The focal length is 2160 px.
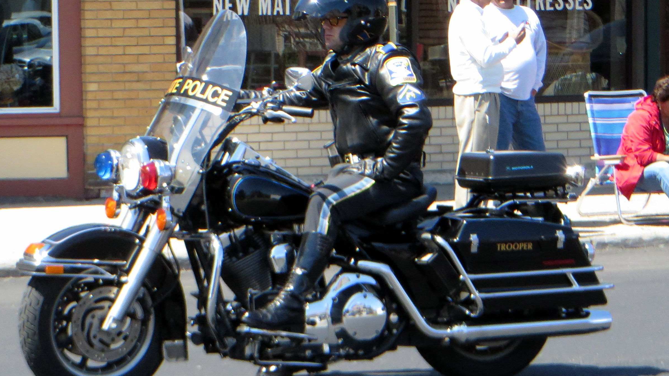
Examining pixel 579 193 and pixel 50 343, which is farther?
pixel 579 193

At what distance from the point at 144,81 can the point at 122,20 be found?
2.04 feet

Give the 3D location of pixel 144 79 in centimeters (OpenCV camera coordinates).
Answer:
(-184, -105, 2087)

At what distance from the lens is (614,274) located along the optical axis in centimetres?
1516

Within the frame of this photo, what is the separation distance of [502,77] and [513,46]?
47 centimetres

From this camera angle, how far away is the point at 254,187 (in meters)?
8.60

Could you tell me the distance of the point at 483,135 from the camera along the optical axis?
635 inches

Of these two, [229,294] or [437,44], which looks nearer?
[229,294]

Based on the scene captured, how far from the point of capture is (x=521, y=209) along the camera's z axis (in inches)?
385

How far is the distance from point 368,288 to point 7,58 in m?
12.9

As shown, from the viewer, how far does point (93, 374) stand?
8791 millimetres

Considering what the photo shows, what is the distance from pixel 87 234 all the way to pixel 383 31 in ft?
5.16

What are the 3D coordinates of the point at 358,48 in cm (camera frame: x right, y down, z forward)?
(10, -60, 922)

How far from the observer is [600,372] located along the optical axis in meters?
10.2

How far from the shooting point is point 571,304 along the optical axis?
9438 millimetres

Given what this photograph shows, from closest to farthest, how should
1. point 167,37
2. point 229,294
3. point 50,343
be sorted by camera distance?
point 50,343 → point 229,294 → point 167,37

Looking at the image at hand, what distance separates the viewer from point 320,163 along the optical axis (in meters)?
22.2

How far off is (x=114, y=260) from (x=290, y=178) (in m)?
0.84

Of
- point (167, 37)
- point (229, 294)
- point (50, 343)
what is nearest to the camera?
point (50, 343)

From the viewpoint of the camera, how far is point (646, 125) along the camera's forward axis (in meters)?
17.8

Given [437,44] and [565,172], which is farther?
[437,44]

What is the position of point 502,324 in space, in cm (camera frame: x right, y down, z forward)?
(72, 58, 923)

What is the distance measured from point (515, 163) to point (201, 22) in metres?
12.2
